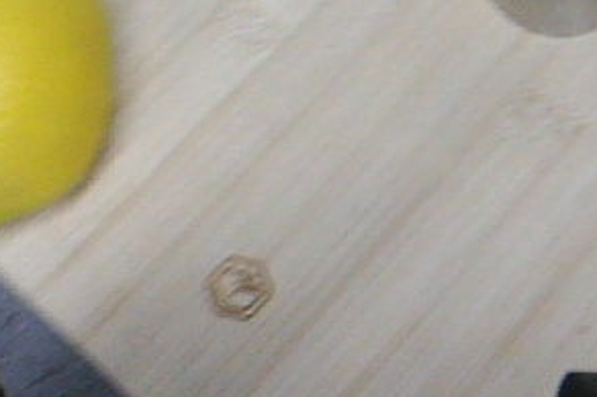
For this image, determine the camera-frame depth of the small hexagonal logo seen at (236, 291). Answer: In this image, the depth of the small hexagonal logo seen at (236, 291) is roughly 26.2 cm.
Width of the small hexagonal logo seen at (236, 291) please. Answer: From the image, the width of the small hexagonal logo seen at (236, 291) is estimated at 1.7 cm.
